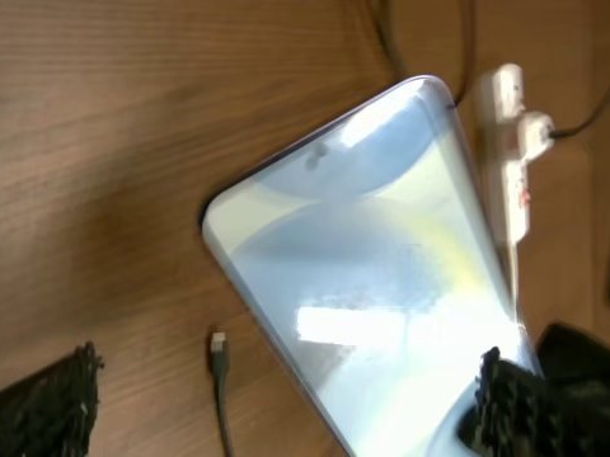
What's the depth of point (594, 37) in this frame?
a) 0.401 m b) 0.722 m c) 1.300 m
b)
How far away from the viewer does point (158, 300) sit?
a) 0.117 m b) 0.244 m c) 0.056 m
b)
How much distance separates the camera from point (165, 221)?
a) 0.133 m b) 0.244 m c) 0.448 m
b)
What distance is there between point (165, 221) and point (200, 52)?
a) 0.038 m b) 0.063 m c) 0.107 m
c)
What is the Euclidean distance between point (594, 37) and point (205, 142)?
a) 3.075 m b) 0.779 m c) 1.231 m d) 1.946 m
b)
